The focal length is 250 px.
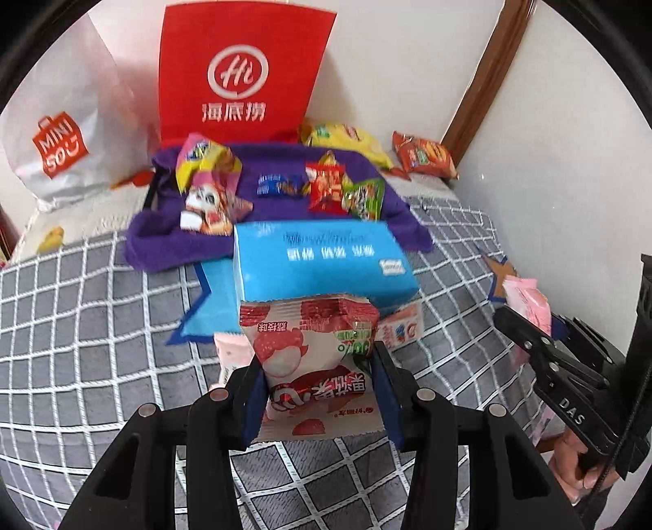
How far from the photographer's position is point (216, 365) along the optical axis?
0.603 feet

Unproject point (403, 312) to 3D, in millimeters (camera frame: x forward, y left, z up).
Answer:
(222, -76, -27)

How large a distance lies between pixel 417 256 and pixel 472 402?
204 mm

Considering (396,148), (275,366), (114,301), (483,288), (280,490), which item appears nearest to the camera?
(275,366)

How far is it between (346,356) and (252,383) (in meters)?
0.038

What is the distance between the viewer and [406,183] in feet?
1.507

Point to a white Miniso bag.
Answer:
[61, 135]

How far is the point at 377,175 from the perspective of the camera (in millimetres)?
375

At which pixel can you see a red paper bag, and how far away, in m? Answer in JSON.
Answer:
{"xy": [241, 73], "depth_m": 0.238}

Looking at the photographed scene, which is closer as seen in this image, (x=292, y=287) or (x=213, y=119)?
(x=292, y=287)

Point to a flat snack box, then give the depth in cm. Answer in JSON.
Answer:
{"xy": [401, 326], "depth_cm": 22.0}

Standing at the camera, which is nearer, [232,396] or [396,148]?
[232,396]

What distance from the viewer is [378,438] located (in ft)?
0.570

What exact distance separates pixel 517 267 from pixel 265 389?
646mm

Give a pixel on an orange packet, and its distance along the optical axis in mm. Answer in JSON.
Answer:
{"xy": [424, 157], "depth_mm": 494}

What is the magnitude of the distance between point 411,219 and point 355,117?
32.5 centimetres

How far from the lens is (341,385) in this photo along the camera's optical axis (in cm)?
9.8

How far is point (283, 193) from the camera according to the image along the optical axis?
310 mm

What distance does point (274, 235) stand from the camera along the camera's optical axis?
200 mm

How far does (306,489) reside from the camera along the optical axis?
0.140 metres

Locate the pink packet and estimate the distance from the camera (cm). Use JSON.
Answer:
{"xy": [526, 298], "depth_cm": 14.4}

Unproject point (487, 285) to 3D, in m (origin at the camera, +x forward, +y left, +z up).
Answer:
(0.334, -0.264, -0.004)

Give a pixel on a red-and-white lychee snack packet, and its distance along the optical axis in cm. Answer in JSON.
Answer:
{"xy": [302, 326], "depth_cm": 9.4}
